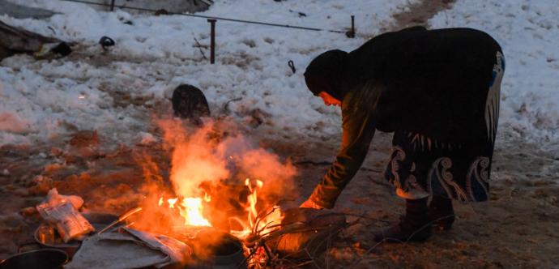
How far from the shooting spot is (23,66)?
356 inches

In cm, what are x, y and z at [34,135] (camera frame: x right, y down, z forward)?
(-321, 2, 664)

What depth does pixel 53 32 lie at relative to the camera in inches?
427

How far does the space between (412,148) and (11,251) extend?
10.7 feet

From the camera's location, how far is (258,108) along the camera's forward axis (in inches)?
336

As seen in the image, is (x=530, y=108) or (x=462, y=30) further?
(x=530, y=108)

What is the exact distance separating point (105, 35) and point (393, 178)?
8.90 meters

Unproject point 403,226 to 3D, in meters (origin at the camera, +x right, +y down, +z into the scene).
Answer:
(1.07, 0.80, 4.40)

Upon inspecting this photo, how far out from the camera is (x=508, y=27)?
485 inches

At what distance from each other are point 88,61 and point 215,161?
4.87 metres

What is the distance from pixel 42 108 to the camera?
295 inches

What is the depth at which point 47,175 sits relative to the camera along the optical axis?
5590 mm

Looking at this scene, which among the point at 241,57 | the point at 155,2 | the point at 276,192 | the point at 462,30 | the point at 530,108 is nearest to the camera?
the point at 462,30

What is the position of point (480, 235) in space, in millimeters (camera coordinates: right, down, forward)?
(1840, 922, 4633)

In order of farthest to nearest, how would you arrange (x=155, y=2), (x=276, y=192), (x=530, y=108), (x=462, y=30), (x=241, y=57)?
(x=155, y=2) > (x=241, y=57) > (x=530, y=108) > (x=276, y=192) > (x=462, y=30)

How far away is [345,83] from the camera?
381 cm

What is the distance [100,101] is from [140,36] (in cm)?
375

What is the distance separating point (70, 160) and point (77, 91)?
2477 millimetres

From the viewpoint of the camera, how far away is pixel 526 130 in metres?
8.32

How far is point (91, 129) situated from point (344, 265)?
15.1 feet

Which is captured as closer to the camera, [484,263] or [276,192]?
[484,263]

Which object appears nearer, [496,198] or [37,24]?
[496,198]

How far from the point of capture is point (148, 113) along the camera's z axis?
26.2 feet
